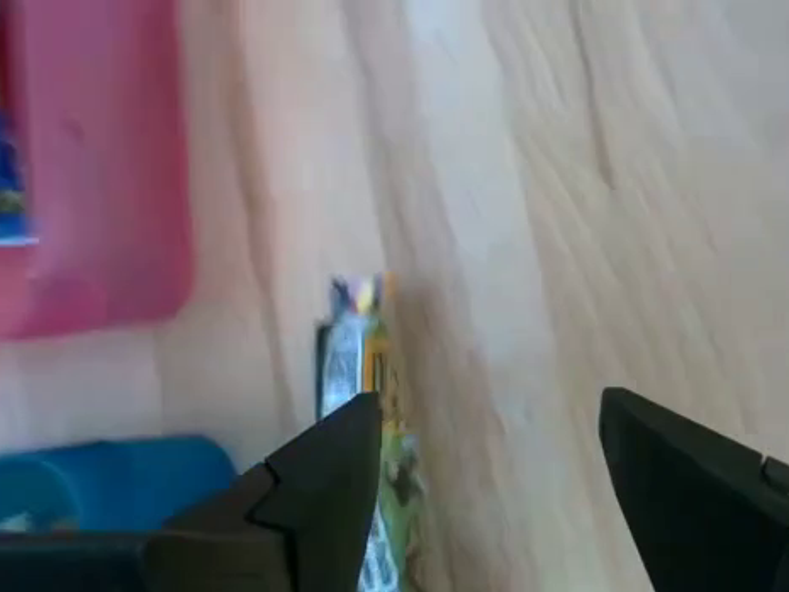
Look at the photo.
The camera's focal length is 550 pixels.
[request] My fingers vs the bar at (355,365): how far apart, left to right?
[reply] left by 32 millimeters
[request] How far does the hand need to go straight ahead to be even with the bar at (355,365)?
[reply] approximately 36 millimeters
